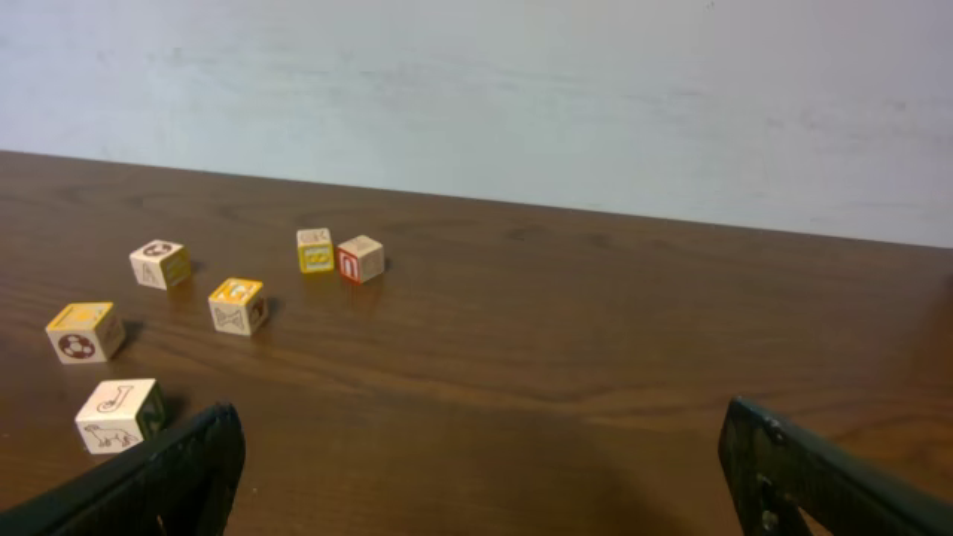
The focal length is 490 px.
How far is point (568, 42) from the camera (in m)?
0.51
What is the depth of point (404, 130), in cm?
57.7
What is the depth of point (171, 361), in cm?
33.8
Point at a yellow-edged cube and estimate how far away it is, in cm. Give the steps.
Position in the image: (84, 329)
Edges: (83, 302), (87, 362)
Apparent size = √((87 − 83)² + (362 − 302)²) = 60 px
True size ≈ 4.1 cm
Depth = focal length × true size ÷ apparent size = 490 × 4.1 ÷ 60 = 33.5 cm
